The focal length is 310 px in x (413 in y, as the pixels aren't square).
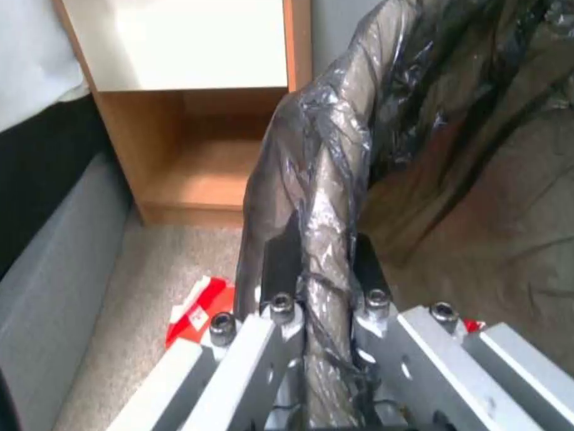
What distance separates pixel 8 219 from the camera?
0.454 m

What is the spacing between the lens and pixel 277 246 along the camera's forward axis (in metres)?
0.124

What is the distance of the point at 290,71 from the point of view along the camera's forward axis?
0.510 meters

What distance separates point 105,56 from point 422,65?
0.575 metres

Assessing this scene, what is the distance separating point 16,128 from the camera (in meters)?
0.459

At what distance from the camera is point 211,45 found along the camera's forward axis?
1.647 ft

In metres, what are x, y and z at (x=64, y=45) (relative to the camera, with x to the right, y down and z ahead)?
(-0.391, -0.225, 0.530)

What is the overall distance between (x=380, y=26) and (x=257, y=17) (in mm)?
380

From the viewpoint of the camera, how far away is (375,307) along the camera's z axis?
99 mm

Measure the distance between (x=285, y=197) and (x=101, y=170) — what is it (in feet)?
2.160

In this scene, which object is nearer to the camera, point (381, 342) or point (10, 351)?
point (381, 342)

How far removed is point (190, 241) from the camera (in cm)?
72.9

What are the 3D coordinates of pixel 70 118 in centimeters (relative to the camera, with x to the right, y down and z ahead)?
(-40.3, -13.6, 56.0)

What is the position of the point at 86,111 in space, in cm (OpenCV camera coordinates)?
(-39.9, -15.4, 59.9)

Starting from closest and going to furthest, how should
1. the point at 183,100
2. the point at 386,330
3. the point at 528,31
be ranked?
the point at 386,330, the point at 528,31, the point at 183,100

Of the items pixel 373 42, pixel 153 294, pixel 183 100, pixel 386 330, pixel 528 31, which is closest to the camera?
pixel 386 330

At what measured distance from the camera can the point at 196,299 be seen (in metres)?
0.586

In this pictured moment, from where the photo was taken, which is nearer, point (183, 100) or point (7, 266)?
point (7, 266)

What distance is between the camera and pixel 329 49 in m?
0.790

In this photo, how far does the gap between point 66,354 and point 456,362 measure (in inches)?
25.94

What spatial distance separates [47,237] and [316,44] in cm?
66.4

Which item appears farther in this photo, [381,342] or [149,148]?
[149,148]

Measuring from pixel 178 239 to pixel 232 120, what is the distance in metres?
0.312
